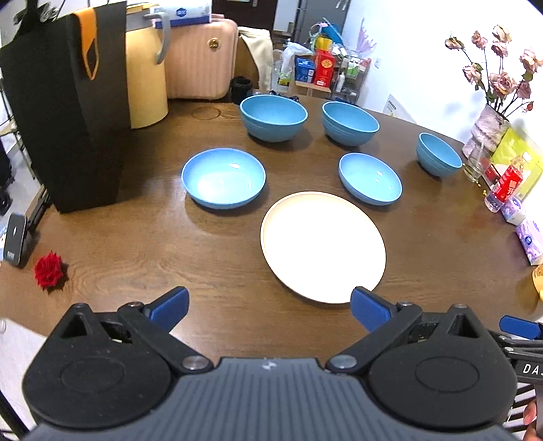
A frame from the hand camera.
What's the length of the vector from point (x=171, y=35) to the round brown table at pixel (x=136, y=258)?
Around 22.0in
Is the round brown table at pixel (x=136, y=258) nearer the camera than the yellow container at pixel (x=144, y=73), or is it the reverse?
The round brown table
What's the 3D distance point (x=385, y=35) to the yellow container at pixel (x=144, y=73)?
Around 78.5in
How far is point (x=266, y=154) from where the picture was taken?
Around 21.0in
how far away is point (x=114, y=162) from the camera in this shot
Around 15.9in
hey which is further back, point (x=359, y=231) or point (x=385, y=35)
Point (x=385, y=35)
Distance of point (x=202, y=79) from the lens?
Around 23.4in
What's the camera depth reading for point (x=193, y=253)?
Around 14.4in
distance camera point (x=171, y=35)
Around 18.8in
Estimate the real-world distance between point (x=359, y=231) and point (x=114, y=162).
Around 18.3in
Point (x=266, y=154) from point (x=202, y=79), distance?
Around 12.3in
